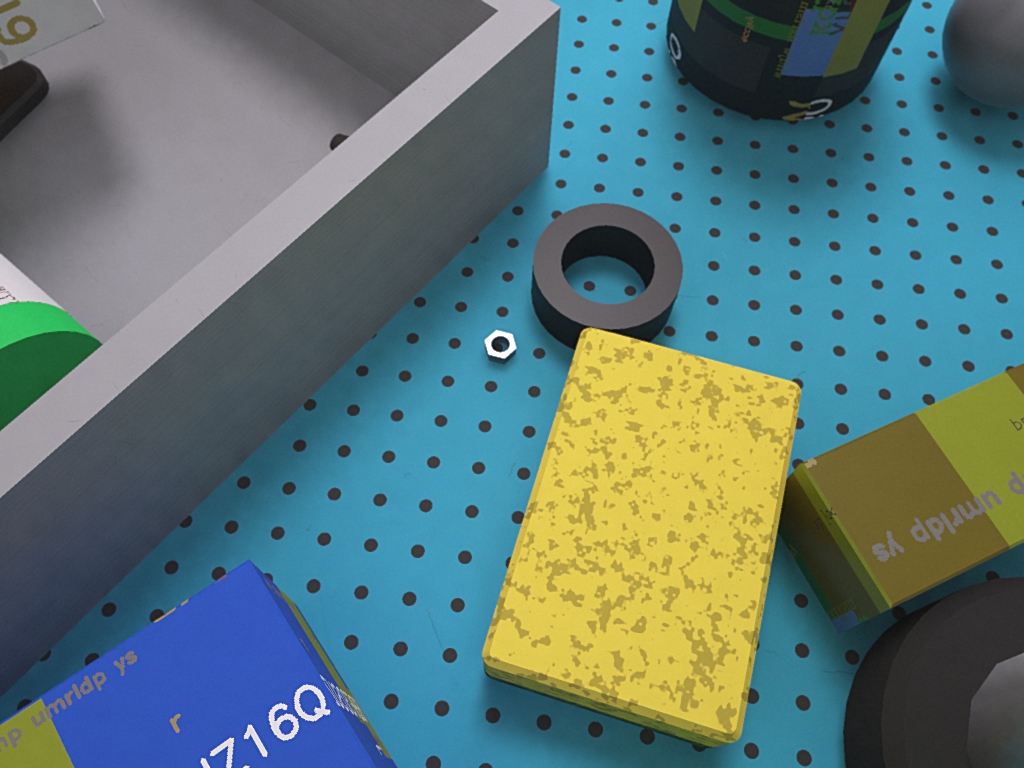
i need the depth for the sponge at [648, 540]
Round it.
0.24 meters
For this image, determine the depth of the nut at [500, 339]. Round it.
0.30 meters
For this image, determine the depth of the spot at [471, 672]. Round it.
0.25 meters
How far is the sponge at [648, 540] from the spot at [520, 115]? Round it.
0.15 meters
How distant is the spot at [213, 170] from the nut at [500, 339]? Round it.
0.13 meters
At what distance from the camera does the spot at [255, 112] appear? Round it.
0.34 meters
